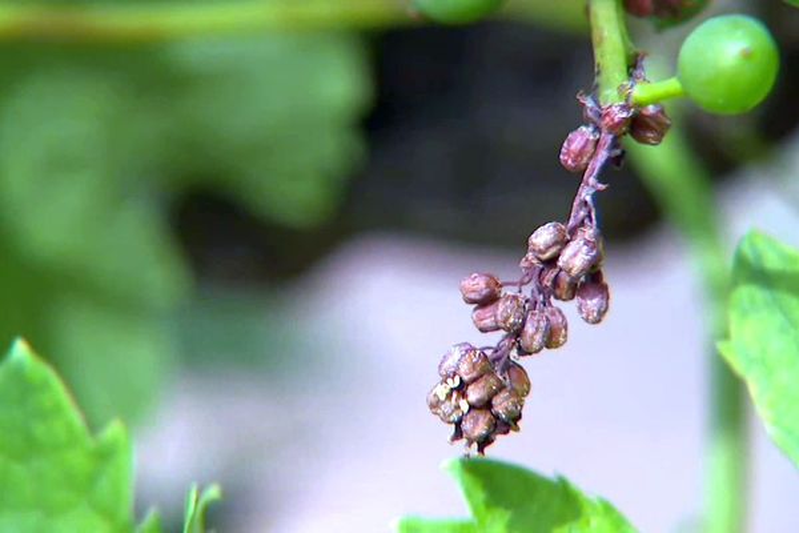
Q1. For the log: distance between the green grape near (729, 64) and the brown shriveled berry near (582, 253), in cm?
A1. Roughly 1.6 cm.

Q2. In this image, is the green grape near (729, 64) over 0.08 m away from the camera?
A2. Yep.

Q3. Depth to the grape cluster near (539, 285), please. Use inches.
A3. Around 5.5 in.

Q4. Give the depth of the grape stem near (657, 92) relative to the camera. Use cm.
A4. 13.8 cm, roughly.

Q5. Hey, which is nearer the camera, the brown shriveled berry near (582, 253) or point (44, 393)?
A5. The brown shriveled berry near (582, 253) is nearer.

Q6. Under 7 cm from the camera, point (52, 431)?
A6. Nope.

